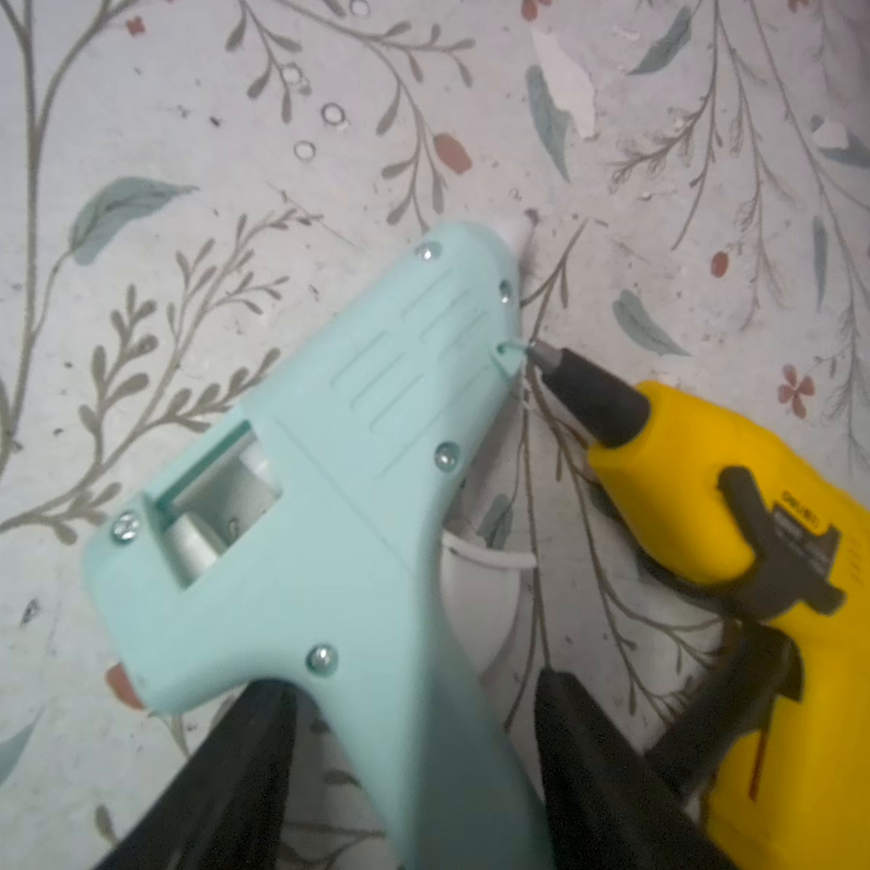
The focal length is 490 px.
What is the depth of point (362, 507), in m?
0.09
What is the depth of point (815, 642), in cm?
10.3
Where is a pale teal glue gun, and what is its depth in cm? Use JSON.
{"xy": [261, 569], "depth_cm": 8.2}
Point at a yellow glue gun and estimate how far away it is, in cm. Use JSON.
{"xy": [730, 512], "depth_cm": 9.6}
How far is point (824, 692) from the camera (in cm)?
10.3
